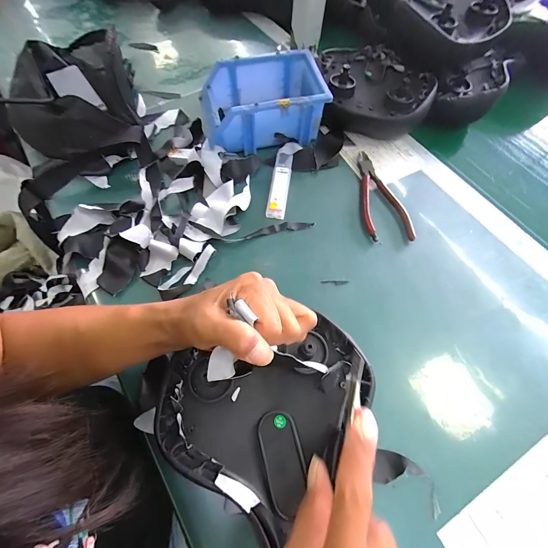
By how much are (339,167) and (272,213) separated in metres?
0.142

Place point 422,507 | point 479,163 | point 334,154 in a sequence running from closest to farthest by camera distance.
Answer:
point 422,507, point 334,154, point 479,163

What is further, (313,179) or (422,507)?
(313,179)

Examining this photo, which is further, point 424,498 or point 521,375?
point 521,375

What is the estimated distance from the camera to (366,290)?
35.2cm

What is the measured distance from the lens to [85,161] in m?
0.394

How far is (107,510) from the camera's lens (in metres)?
0.161

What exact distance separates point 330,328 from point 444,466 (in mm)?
172

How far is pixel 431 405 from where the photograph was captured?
0.302m

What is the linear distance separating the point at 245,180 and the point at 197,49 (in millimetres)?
440

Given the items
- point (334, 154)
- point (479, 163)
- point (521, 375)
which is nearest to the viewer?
point (521, 375)

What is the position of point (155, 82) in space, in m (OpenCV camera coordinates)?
(-0.223, -0.362, 0.531)

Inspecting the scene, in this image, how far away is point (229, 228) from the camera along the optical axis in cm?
37.8

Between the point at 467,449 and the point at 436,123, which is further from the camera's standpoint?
the point at 436,123

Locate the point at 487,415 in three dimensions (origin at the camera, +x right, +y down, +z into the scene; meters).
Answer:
(0.223, 0.148, 0.296)

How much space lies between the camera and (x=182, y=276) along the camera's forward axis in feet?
1.135

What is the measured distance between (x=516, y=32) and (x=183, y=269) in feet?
2.342

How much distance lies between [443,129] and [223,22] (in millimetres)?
542

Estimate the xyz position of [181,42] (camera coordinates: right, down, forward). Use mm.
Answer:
(-206, -513, 625)

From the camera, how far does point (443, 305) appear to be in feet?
1.139

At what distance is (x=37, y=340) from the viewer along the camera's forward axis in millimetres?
232

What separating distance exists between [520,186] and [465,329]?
0.936ft

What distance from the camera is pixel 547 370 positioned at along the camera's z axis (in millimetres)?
317
